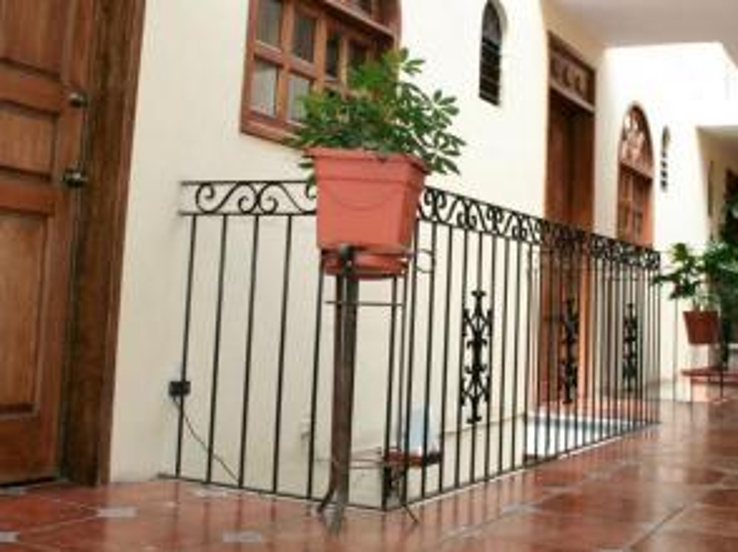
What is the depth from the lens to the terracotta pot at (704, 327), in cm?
893.8
